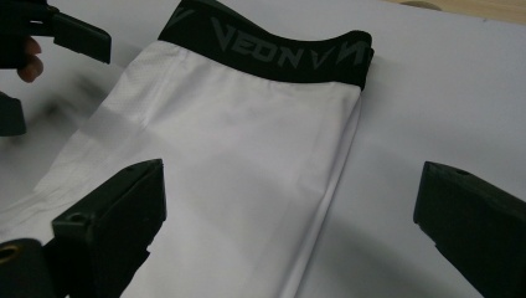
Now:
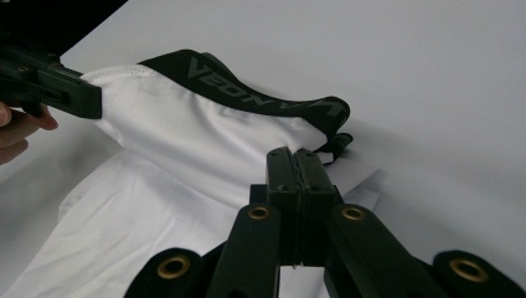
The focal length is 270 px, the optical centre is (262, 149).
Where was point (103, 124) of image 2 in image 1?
moved
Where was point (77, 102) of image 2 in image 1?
moved
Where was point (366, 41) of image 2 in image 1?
[291, 112]
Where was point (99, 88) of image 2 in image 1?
moved
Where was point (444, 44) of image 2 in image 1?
[376, 135]
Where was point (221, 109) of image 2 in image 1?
moved
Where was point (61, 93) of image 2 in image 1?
moved
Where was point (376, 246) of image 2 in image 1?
on the gripper
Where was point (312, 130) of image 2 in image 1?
moved
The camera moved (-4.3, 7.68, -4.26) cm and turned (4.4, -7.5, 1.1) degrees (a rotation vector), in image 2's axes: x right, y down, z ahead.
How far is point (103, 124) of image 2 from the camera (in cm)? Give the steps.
Match in image 1: it moved, so can't triangulate
Depth ≈ 18.2 cm
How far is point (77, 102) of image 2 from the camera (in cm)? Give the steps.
Match in image 1: it moved, so can't triangulate
Depth ≈ 17.2 cm
